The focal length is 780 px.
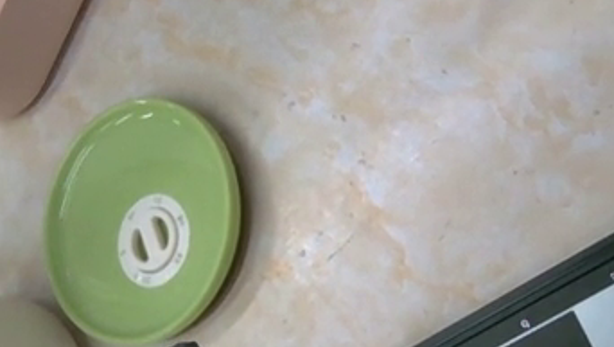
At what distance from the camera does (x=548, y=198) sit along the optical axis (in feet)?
0.940

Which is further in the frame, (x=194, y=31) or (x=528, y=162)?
(x=194, y=31)

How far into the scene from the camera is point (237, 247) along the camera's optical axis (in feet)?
1.182

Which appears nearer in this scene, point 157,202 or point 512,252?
point 512,252

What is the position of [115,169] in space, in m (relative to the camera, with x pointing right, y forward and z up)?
(-0.089, 0.394, 0.001)

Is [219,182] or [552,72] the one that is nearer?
[552,72]

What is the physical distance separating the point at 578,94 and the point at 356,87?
98mm

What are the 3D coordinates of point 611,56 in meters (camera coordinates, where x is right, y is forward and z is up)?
(0.115, 0.284, 0.045)

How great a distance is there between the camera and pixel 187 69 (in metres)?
0.396

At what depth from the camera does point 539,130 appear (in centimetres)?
29.4

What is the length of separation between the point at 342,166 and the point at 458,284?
0.247ft

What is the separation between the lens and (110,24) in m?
0.430

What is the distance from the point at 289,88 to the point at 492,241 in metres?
0.121

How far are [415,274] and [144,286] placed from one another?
133 mm

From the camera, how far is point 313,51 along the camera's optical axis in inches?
14.10

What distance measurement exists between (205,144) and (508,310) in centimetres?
16.1

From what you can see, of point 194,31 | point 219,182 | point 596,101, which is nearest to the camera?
point 596,101

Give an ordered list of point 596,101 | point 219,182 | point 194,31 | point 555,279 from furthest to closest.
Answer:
point 194,31, point 219,182, point 596,101, point 555,279

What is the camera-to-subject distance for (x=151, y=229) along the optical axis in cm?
37.5

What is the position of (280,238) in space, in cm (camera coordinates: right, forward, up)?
(-1.0, 34.9, -2.9)

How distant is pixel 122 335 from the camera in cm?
36.9

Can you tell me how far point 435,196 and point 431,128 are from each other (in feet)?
0.094

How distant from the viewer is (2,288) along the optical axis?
0.439 metres
